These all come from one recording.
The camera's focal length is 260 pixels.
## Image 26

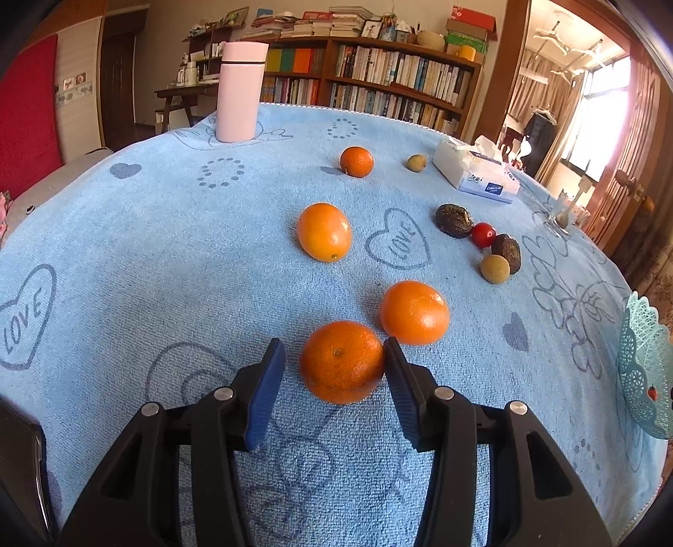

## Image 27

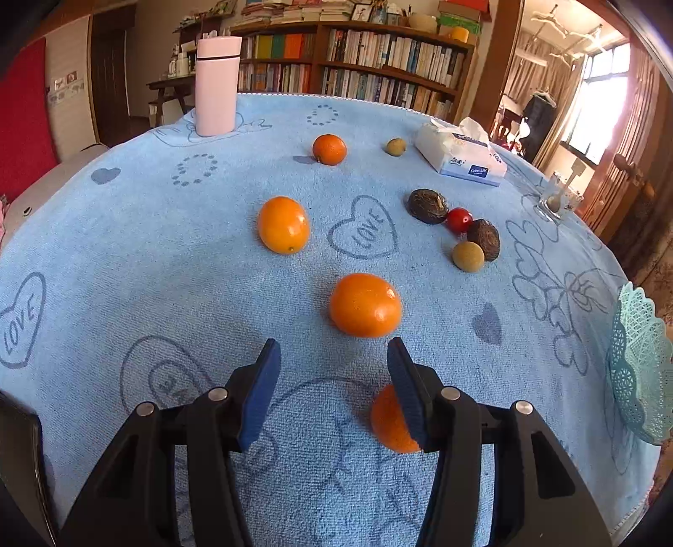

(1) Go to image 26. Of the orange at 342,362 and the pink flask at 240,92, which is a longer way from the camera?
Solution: My answer is the pink flask.
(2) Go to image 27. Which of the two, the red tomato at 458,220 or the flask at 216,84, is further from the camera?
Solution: The flask is the farther one.
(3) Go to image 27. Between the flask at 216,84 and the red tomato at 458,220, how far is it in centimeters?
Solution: Around 35.2 cm, point to point.
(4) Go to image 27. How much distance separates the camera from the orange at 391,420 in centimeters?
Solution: 9.9 cm or so.
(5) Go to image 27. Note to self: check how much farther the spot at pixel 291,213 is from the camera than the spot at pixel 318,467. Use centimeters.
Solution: Estimated 6.8 cm.
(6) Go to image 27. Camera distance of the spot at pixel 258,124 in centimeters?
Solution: The camera is 34.6 cm from the spot at pixel 258,124.
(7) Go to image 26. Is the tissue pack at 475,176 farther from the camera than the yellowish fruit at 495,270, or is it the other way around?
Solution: The tissue pack is more distant.
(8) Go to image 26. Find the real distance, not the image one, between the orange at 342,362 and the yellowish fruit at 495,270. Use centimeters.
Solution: approx 16.5 cm
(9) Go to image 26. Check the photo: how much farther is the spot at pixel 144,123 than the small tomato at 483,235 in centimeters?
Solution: That's about 253.1 cm.
